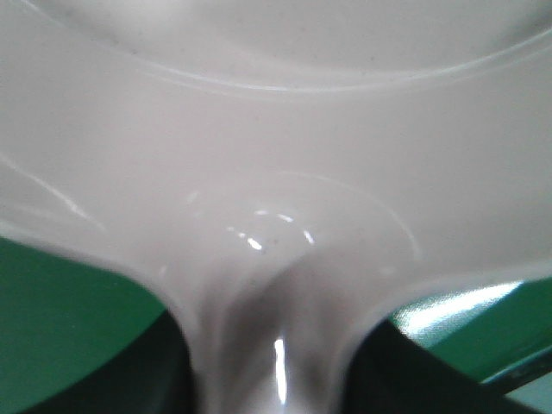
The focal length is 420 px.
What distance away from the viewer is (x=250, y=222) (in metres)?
0.118

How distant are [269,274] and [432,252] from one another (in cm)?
4.7

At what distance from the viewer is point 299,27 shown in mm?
117

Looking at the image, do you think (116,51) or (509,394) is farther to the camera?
(509,394)

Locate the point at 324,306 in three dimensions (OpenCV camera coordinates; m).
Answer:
(0.014, 0.028, 0.100)

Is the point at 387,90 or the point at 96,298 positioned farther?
the point at 96,298

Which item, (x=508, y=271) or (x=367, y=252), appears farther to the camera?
(x=508, y=271)

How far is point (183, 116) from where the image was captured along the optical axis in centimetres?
12.6

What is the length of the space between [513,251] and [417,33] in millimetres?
71

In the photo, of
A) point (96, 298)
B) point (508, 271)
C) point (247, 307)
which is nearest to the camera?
point (247, 307)

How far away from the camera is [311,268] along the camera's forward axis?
0.111m

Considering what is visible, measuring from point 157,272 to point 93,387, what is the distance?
0.068 meters

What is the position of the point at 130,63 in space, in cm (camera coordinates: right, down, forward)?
(-3.8, -3.6, 12.3)

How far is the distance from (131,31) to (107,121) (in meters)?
0.026

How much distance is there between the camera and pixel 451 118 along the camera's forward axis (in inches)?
4.84

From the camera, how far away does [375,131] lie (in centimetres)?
12.5

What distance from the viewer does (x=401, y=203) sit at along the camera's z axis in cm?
11.9

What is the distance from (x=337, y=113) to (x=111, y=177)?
0.067 m

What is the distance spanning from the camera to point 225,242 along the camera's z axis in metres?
0.114

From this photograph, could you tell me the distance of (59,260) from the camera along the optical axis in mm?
176

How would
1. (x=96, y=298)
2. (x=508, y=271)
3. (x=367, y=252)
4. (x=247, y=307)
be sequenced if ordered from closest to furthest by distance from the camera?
(x=247, y=307)
(x=367, y=252)
(x=508, y=271)
(x=96, y=298)

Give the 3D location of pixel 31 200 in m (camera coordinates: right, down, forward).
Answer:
(-0.068, 0.004, 0.126)

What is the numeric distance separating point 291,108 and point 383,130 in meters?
0.028
